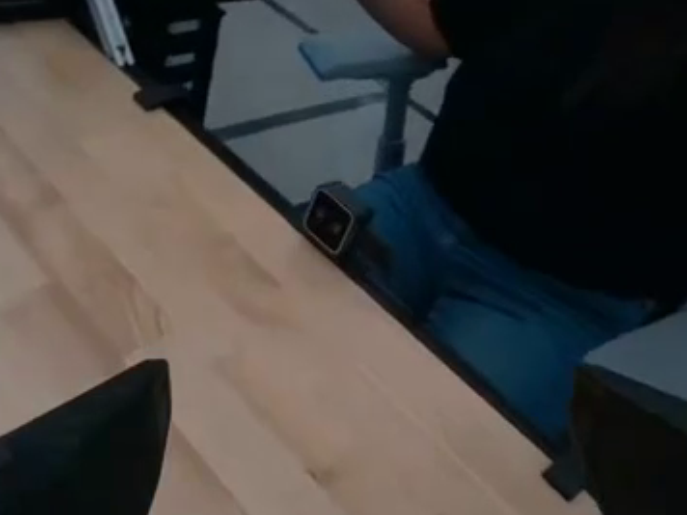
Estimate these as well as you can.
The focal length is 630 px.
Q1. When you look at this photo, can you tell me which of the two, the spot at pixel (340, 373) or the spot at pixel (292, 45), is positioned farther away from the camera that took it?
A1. The spot at pixel (292, 45).

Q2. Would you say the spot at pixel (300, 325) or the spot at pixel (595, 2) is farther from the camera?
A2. The spot at pixel (595, 2).

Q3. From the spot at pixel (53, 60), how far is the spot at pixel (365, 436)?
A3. ~19.6 in.

